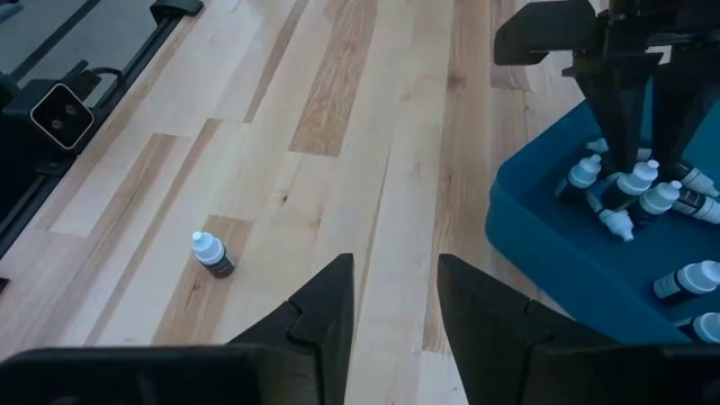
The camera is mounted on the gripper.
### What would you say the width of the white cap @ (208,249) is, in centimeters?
2.0 centimeters

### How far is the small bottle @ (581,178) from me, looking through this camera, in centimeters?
26.5 centimeters

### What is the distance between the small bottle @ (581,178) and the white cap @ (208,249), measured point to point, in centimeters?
26.5 centimeters

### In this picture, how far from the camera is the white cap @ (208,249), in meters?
0.237 meters

